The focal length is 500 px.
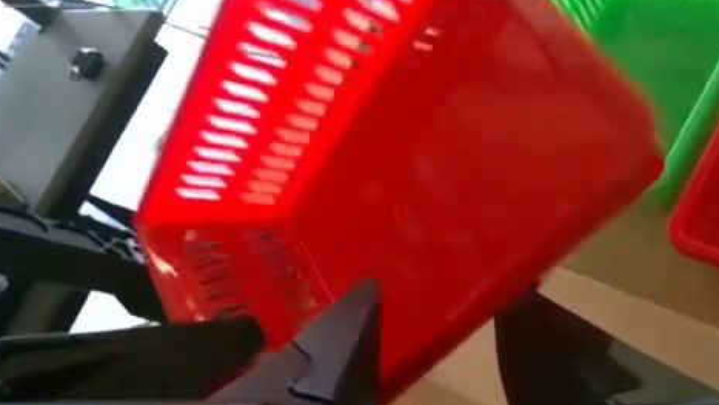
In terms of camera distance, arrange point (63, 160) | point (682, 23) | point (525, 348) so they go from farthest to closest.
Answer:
point (63, 160) > point (682, 23) > point (525, 348)

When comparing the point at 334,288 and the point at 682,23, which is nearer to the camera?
the point at 334,288

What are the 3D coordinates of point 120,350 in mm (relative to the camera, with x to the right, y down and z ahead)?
(-73, 45, 156)

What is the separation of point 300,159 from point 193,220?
48mm

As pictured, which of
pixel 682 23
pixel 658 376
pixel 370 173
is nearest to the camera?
pixel 658 376

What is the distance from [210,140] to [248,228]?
3.7 cm

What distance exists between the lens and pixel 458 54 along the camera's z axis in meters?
0.156

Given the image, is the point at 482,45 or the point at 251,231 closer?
the point at 482,45

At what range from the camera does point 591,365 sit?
65 mm

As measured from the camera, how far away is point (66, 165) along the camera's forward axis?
2.551 feet

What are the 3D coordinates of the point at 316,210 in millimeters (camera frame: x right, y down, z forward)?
(-17, 3, 205)

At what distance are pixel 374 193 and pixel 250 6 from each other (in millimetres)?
76

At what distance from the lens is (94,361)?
0.499 feet

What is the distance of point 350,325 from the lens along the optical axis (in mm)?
79

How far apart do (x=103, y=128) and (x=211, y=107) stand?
2.320 ft

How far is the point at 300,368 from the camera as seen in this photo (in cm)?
6.5

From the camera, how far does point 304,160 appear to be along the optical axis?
0.205m

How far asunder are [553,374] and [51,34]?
4.172 feet

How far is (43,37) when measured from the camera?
111.2cm

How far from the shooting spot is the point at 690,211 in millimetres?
191

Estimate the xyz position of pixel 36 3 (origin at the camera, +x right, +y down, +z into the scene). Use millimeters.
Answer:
(-712, -438, 1150)

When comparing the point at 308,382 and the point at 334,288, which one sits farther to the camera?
the point at 334,288

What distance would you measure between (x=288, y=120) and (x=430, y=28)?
0.213 ft
